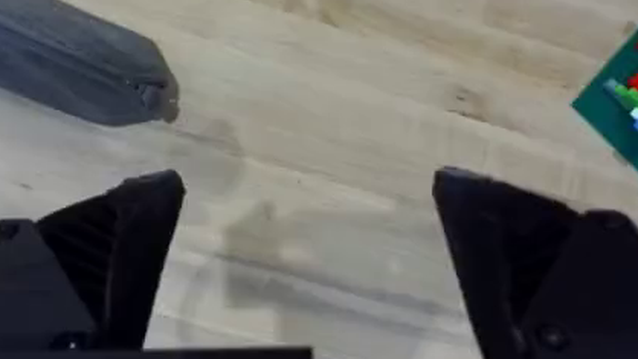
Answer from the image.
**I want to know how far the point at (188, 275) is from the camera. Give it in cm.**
about 46.8 cm

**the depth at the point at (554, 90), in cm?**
about 52.6 cm

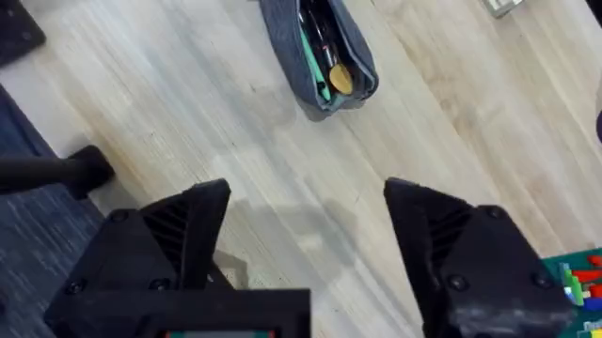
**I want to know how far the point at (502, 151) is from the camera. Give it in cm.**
about 51.5 cm

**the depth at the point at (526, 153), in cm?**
about 52.2 cm

